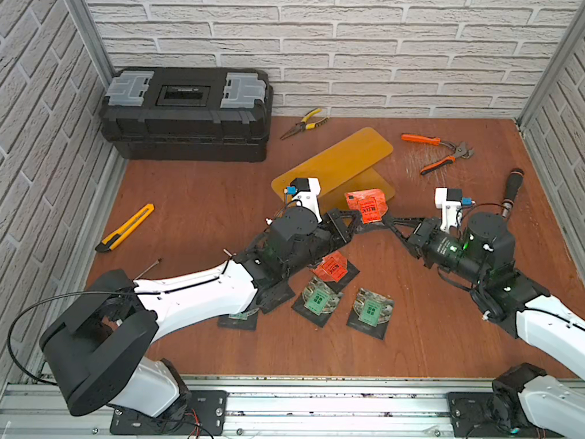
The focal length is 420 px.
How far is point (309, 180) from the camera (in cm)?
77.0
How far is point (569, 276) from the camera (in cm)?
93.3
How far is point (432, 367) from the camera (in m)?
0.813
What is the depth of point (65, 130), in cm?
95.3
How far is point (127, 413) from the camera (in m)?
0.752
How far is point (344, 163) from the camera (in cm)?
95.6
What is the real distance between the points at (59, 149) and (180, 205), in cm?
29.5
